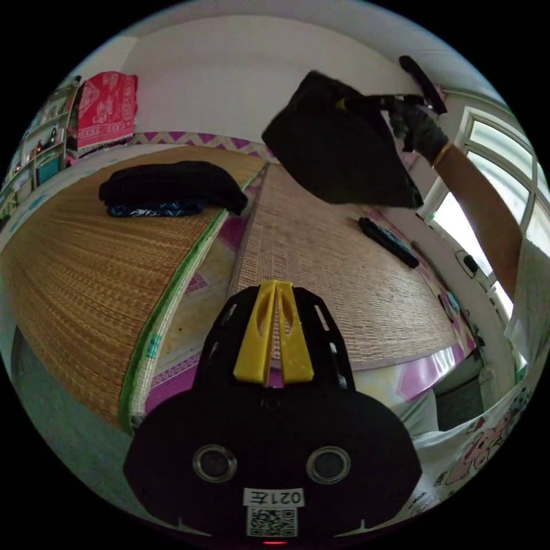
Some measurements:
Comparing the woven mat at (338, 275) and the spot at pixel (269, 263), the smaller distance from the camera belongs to the spot at pixel (269, 263).
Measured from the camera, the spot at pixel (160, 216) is 373 millimeters away.
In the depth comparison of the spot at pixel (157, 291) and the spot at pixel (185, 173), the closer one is the spot at pixel (157, 291).
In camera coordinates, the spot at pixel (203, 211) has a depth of 444 millimeters.
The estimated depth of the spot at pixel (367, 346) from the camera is 332 millimeters.
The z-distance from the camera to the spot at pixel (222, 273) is 354 millimeters.
